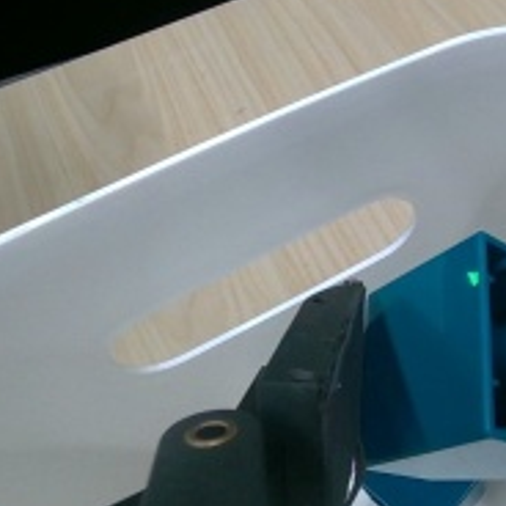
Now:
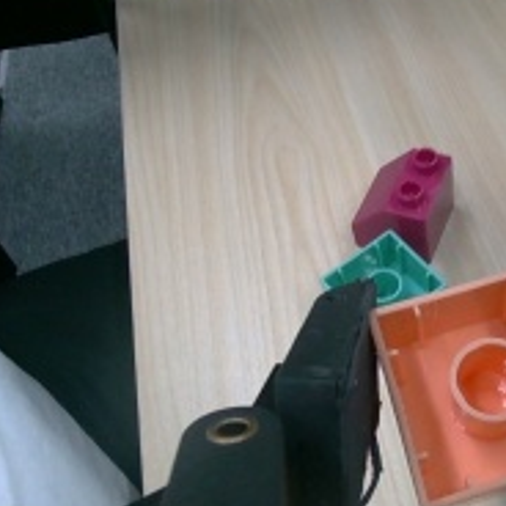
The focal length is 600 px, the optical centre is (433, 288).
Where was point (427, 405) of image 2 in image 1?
moved
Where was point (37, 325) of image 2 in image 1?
out of view
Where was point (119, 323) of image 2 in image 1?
out of view
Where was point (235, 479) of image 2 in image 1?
on the gripper
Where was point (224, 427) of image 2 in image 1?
on the gripper
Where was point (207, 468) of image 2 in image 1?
on the gripper
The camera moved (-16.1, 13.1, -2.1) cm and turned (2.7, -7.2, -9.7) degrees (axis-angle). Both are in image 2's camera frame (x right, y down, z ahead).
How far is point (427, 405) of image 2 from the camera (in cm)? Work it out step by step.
Match in image 1: it moved, so can't triangulate
Depth by eye ≈ 9.7 cm
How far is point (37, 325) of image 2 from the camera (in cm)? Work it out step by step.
Match in image 1: out of view, so can't triangulate
Depth by eye ≈ 30.0 cm
